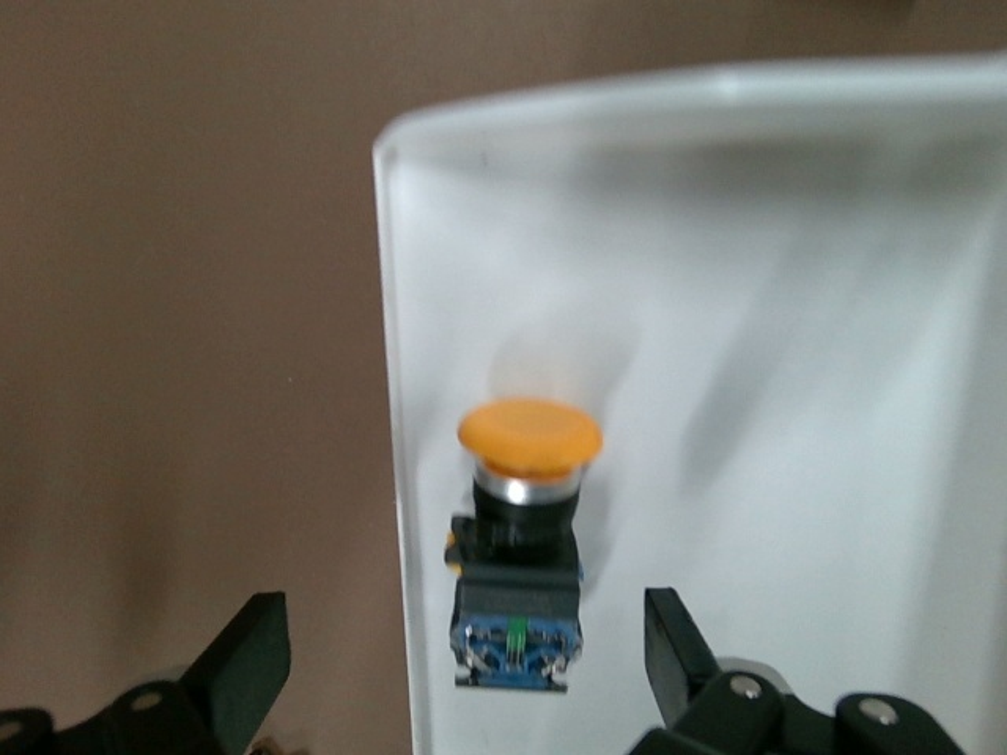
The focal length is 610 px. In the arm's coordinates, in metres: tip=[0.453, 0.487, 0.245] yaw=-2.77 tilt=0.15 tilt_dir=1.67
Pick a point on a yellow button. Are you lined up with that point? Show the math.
Yellow button: at (523, 521)
Where the gripper would land: (468, 589)
Error right in the image ≈ 0.015 m
Error up in the image ≈ 0.020 m
Image right, in the arm's axes = (cos(yaw), sin(yaw)) = (cos(-2.77), sin(-2.77)) = (-0.932, -0.363)
Image up, in the arm's axes = (-sin(yaw), cos(yaw)) = (0.363, -0.932)
Move = error right · image right + error up · image up = 0.015 · (-0.932, -0.363) + 0.020 · (0.363, -0.932) = (-0.007, -0.024) m
Goal = tip + move = (0.453, 0.487) + (-0.007, -0.024) = (0.446, 0.463) m
Distance to move = √((-0.007)² + (-0.024)²) = 0.025 m
Lined up (within 0.02 m)? 0.025 ≥ 0.02, so no
